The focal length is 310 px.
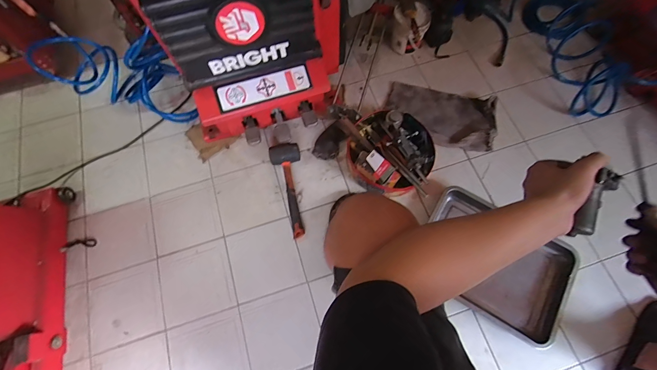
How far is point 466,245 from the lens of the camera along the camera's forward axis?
0.351 m

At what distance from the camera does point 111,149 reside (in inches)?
40.85

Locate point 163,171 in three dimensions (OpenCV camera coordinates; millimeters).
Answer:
(-531, -42, 993)

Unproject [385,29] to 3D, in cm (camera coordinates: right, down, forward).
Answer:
(19.9, -54.6, 108.4)

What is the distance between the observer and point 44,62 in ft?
3.498

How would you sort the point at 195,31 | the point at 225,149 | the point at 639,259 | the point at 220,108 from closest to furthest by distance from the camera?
the point at 639,259, the point at 195,31, the point at 220,108, the point at 225,149

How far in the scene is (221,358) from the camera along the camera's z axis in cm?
79.2

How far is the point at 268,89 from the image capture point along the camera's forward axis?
0.799 metres

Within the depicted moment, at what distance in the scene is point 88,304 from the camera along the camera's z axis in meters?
0.841

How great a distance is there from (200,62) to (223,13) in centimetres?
13.7

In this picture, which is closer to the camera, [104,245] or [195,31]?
[195,31]

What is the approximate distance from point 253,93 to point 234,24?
7.19 inches

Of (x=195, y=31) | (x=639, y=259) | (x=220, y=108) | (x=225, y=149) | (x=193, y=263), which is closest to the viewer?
(x=639, y=259)

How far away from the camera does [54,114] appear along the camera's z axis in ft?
3.502

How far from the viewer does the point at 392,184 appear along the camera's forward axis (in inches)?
37.13

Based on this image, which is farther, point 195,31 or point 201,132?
point 201,132

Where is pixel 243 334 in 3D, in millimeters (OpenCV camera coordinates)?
(-224, 392, 810)

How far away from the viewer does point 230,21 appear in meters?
0.632

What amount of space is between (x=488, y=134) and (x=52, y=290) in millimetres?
1330

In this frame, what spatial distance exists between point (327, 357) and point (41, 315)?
91.0cm

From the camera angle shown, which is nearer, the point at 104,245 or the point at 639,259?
the point at 639,259

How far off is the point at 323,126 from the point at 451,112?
43.5 centimetres

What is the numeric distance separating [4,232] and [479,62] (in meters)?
1.527
